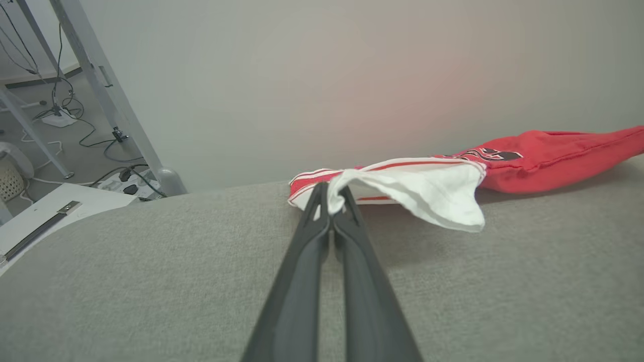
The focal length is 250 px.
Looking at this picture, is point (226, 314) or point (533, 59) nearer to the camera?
point (226, 314)

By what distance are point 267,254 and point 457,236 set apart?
15.2cm

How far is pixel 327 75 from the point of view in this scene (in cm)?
35.6

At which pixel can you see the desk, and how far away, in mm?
[151, 277], 184 mm

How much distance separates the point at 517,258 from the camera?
176mm

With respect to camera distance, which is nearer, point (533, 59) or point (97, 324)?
point (97, 324)

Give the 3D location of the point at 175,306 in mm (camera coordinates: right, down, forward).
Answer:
(-99, 92, 165)

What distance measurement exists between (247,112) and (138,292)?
0.27 m

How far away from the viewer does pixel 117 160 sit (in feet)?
3.24

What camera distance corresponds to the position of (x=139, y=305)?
167mm

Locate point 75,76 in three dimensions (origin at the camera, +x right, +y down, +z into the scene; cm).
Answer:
(-205.3, -80.8, 195.9)

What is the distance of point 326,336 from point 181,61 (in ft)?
1.15

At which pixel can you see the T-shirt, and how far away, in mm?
(543, 156), 211 mm

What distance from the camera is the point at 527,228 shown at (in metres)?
0.20

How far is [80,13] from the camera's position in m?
0.27

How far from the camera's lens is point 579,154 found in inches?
8.19

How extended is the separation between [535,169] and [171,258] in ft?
1.03

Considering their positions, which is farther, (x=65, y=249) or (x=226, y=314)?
(x=65, y=249)

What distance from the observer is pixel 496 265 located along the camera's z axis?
0.17 meters

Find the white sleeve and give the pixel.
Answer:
(432,193)
